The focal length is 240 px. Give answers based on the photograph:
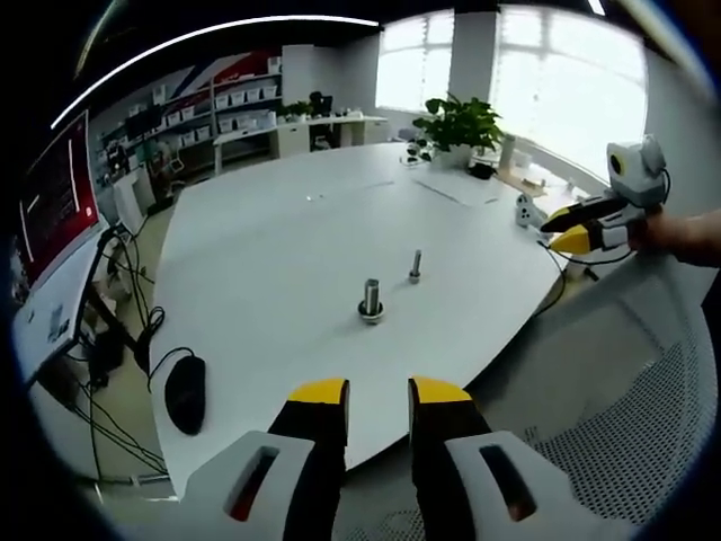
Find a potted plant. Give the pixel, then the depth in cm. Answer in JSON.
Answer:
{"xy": [460, 122], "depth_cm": 82.1}

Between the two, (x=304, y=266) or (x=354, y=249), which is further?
(x=354, y=249)

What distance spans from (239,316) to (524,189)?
1.14 metres

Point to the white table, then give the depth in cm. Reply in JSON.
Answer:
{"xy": [282, 237], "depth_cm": 49.1}

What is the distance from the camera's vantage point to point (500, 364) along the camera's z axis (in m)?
0.29

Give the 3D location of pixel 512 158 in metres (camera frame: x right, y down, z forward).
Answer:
(0.748, -0.634, 1.039)

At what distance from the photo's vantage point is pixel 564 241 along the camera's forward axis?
0.639ft

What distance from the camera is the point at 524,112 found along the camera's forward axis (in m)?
1.81

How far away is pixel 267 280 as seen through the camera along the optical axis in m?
0.39

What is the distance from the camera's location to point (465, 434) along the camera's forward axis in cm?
6.0

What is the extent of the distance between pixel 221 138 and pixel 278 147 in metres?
0.97

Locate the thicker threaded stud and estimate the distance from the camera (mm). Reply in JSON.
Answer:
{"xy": [371, 300], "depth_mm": 309}

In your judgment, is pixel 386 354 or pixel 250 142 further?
pixel 250 142

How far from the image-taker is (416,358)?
0.29 meters

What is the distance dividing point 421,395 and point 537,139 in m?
2.94

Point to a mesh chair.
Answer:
[631,417]

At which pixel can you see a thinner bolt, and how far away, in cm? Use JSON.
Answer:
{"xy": [415, 266], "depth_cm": 38.9}

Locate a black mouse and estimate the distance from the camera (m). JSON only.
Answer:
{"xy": [186, 392], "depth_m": 0.200}

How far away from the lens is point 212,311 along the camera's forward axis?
328 mm

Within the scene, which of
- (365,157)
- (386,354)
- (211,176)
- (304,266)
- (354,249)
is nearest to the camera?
(386,354)

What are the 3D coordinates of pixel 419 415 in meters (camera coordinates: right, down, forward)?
(0.016, 0.052, 0.075)

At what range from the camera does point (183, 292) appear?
1.153 ft

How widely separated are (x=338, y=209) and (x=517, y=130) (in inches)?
104.20
